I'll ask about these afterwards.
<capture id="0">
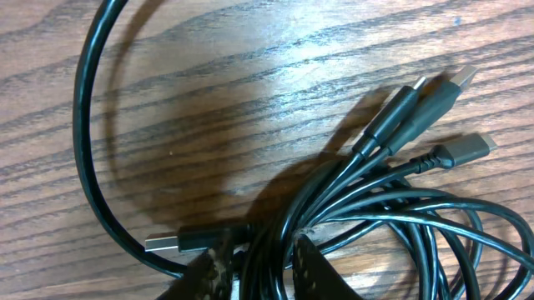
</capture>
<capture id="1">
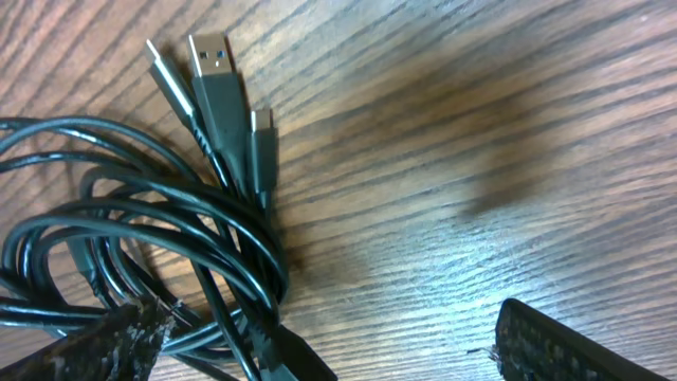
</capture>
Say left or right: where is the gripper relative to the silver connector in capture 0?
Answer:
Left
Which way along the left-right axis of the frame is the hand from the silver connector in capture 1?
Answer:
Right
